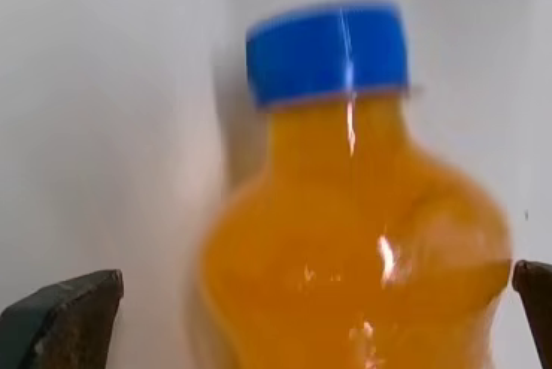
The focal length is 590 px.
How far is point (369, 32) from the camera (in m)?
0.102
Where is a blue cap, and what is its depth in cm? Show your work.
Pixel: (343, 47)
Endpoints: (246, 61), (403, 41)
Apparent size = √((403 - 246)² + (61 - 41)²) = 158 px
Real size ≈ 2.8 cm
Depth = focal length × real size / apparent size = 590 × 2.8 / 158 = 10.5 cm
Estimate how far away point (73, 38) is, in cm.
10.9
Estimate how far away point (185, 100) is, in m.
0.122
